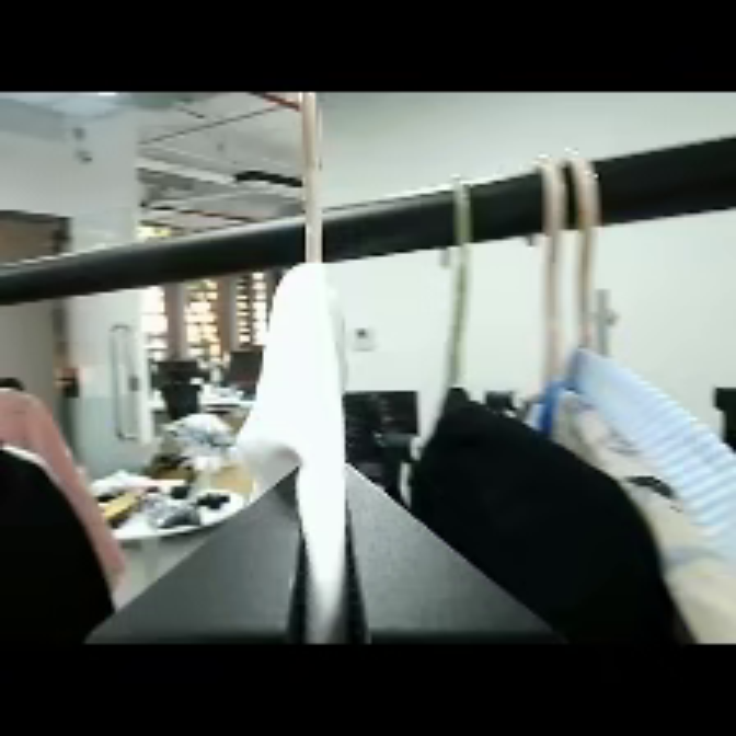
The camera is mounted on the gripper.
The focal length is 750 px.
Along the viewing direction, how far away is the spot at pixel x=717, y=300? No need to be exact. Spell it out.
=> four hundred thirteen centimetres
Along the viewing direction, how far away is the spot at pixel x=438, y=303? No need to be exact. Spell it out.
=> five hundred fourteen centimetres
Along the viewing direction, how far away is the spot at pixel x=685, y=353? No need to be exact. Spell it out.
=> four hundred twenty-one centimetres
Along the viewing direction, how far away is the spot at pixel x=520, y=156? No need to be exact. Spell it out.
=> four hundred eighty-seven centimetres
Along the viewing direction, how far away is the spot at pixel x=524, y=330? No need to be exact. Spell it out.
=> four hundred eighty-nine centimetres
Along the viewing direction, how far away is the spot at pixel x=491, y=257? No need to be exact. Spell it out.
=> four hundred eighty-nine centimetres
